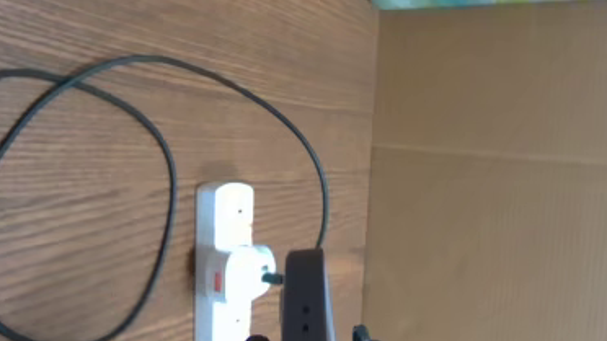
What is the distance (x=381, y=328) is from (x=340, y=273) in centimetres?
13.8

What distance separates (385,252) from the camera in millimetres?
829

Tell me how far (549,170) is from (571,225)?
0.079 meters

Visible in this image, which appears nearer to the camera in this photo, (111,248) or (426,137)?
(111,248)

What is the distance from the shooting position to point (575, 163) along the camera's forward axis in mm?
690

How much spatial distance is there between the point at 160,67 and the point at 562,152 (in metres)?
0.534

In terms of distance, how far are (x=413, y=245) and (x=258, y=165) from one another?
0.339m

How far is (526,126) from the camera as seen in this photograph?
0.721 meters

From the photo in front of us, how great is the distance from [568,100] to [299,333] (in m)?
0.710

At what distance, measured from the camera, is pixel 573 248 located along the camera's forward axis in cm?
69.3

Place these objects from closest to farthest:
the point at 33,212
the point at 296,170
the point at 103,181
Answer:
the point at 33,212
the point at 103,181
the point at 296,170

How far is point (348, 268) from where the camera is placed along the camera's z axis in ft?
2.621

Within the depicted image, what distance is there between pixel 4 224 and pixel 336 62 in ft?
1.572

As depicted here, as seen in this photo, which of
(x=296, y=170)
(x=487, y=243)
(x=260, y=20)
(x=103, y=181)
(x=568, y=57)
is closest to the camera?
(x=103, y=181)

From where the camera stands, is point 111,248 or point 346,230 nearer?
point 111,248

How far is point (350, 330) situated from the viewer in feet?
2.676

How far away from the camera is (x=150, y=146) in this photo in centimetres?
43.9

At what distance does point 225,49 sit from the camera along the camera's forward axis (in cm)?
51.2

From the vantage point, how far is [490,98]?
29.30 inches

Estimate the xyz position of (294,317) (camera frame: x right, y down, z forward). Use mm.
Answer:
(-1, 26, 93)

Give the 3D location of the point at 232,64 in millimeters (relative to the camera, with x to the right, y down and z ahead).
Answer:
(-69, -103, 522)

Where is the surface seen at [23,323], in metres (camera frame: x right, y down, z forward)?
(-0.185, 0.101, 0.354)

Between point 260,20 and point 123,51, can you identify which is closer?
point 123,51
